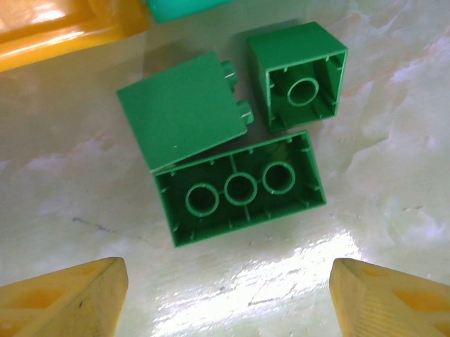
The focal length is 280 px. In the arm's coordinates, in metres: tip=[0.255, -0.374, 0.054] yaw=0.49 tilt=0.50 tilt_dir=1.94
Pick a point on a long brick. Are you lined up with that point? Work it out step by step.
Long brick: pixel (239, 190)
Going straight down, the gripper lands at: (225, 241)
Gap right in the image ≈ 0.006 m
Gap up in the image ≈ 0.020 m
Image right, in the arm's axes = (cos(yaw), sin(yaw)) = (cos(0.49), sin(0.49)) = (0.882, 0.471)
Image up, in the arm's axes = (-sin(yaw), cos(yaw)) = (-0.471, 0.882)
Move = gap right × image right + gap up × image up = 0.006 × (0.882, 0.471) + 0.020 × (-0.471, 0.882) = (-0.004, 0.020) m
Target = tip + move = (0.255, -0.374) + (-0.004, 0.020) = (0.251, -0.354) m
Distance to move = √((-0.004)² + 0.020²) = 0.02040 m
Lined up (within 0.02 m)? 0.02040 ≥ 0.02, so no
